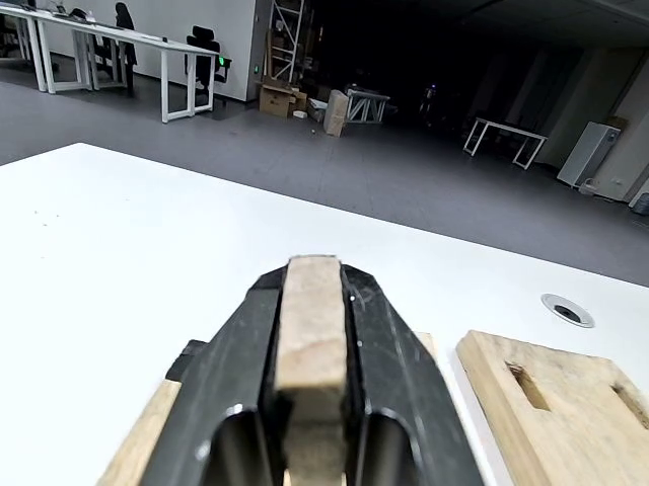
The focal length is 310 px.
Distance (the spot at pixel x=97, y=419, the short wooden crossbar at x=308, y=345) (meters) ... 0.165
viewer distance to the spot at pixel x=380, y=235 (meters) ... 0.428
closer one (the short wooden crossbar at x=308, y=345, the spot at pixel x=154, y=431) ... short wooden crossbar at x=308, y=345
range the spot at pixel x=125, y=282 to the spot at pixel x=128, y=296 (meters) ... 0.017
the spot at pixel x=128, y=296 depth from viewpoint (meters) ... 0.237
